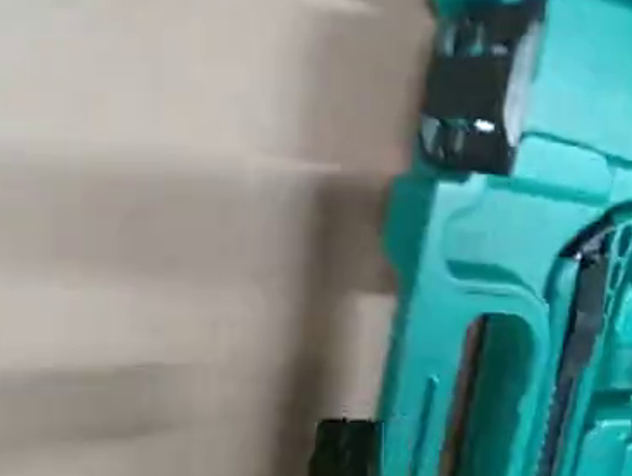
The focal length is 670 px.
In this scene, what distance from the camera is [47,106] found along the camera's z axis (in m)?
0.176

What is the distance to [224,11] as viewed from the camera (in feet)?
0.618

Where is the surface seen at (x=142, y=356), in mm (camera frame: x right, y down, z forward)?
(-49, 34, 197)

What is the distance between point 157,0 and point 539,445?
191 mm

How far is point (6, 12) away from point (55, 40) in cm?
1.2

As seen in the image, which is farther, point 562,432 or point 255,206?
point 562,432

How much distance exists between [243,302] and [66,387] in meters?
0.053

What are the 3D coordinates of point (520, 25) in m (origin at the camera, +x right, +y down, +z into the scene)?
(0.052, -0.054, 0.165)

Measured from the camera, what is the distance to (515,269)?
0.212m

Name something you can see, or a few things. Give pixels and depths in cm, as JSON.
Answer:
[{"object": "dark latch", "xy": [474, 109], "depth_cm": 17.3}]

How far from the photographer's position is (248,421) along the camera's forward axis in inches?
8.41

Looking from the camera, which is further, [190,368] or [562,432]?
[562,432]

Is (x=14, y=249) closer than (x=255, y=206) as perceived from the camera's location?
Yes

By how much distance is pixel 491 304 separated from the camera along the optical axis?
201 mm

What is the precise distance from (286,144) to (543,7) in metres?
0.082

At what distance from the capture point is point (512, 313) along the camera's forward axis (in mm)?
205

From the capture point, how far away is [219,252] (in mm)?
200

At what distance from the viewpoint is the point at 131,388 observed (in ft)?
0.649
